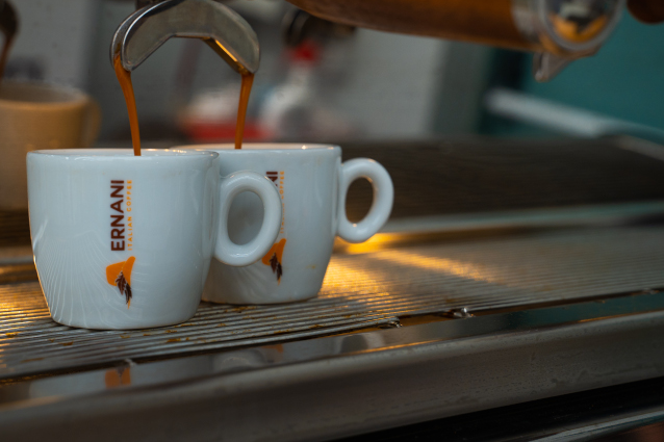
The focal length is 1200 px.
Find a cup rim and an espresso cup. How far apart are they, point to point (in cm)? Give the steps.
Cup rim: pixel (121, 154), depth ~ 43.8 cm
Espresso cup: pixel (136, 231), depth ~ 40.0 cm
Offset in the image plane ~ 2.8 cm
Depth offset = 43.8 - 40.0 = 3.8 cm
Straight-line distance = sqrt(offset in the image plane**2 + depth offset**2) = sqrt(2.8**2 + 3.8**2) = 4.7 cm
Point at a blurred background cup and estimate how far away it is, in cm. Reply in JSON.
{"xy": [19, 135], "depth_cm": 51.4}
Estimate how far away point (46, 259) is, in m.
0.411
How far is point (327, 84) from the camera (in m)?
0.604
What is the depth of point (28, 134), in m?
0.515
